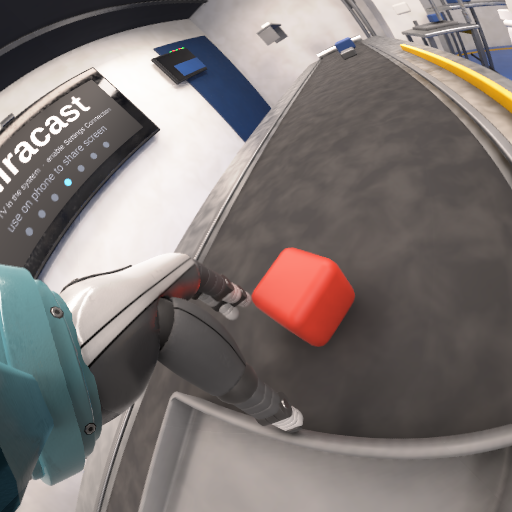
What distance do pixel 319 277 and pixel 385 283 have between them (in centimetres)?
7.2

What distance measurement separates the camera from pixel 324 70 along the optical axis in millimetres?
1033

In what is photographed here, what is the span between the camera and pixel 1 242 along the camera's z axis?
3.119 ft

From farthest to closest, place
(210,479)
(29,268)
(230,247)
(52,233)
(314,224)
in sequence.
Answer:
(52,233) > (29,268) > (230,247) > (314,224) > (210,479)

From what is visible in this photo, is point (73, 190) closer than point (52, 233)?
No

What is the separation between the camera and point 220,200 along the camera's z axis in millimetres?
608

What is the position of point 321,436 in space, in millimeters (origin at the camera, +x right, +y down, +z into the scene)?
(41, 114, 107)

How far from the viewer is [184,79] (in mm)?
2463

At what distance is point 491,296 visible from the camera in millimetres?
98

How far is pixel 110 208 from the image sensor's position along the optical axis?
183.8 centimetres

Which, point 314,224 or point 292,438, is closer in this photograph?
point 292,438

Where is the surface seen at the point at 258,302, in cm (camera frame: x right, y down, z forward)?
(0.2, 3.7, 17.5)

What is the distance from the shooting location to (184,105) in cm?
258.2

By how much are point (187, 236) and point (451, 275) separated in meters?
0.594

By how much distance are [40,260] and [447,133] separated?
2.246m

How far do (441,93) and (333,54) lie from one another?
6.961 feet

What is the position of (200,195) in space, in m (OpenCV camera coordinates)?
(-0.685, -0.746, 2.666)

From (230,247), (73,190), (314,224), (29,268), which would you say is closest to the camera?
(314,224)

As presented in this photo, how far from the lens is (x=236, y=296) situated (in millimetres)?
182

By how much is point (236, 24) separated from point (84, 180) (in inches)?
165.12

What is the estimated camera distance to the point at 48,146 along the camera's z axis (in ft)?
4.104

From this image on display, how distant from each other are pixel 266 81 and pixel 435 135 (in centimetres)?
500.0

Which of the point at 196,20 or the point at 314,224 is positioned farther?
the point at 196,20
